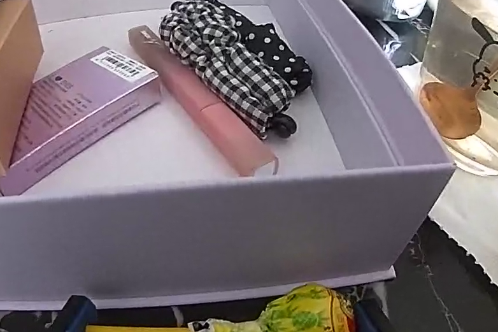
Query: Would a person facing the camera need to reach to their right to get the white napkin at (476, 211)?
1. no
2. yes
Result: 1
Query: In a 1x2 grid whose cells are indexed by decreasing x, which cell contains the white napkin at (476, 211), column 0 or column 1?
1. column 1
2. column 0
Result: 2
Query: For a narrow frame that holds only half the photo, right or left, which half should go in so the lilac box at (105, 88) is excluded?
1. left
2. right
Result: 2
